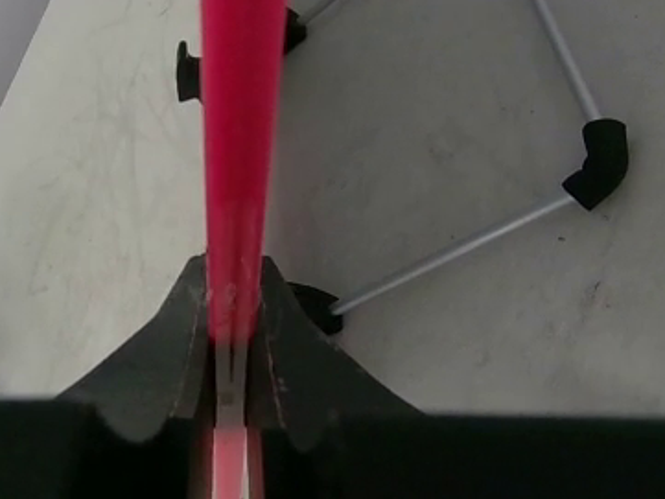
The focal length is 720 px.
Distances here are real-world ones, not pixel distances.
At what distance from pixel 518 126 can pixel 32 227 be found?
373 mm

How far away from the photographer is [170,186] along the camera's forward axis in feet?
1.229

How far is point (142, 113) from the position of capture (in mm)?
427

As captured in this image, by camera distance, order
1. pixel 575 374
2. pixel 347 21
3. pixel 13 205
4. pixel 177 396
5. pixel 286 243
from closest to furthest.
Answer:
pixel 177 396
pixel 575 374
pixel 286 243
pixel 347 21
pixel 13 205

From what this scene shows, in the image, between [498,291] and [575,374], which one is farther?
[498,291]

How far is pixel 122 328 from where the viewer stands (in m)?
0.361

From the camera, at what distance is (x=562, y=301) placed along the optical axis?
20.8 cm

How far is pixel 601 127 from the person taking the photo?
0.210 m

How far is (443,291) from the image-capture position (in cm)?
23.6

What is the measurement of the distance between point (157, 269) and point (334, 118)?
124 millimetres

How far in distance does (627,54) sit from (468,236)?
2.78 inches

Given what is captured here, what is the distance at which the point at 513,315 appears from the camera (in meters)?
0.217

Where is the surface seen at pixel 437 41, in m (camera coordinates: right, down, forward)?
(0.039, -0.079, 0.273)

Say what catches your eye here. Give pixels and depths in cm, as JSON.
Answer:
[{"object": "red strip", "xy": [240, 17], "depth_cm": 5.6}]

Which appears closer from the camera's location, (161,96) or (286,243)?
(286,243)

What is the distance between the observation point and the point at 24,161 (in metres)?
0.548

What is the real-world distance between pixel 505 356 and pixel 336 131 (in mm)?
122

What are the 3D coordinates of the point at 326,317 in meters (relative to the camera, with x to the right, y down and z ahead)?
(-0.003, 0.024, 0.262)
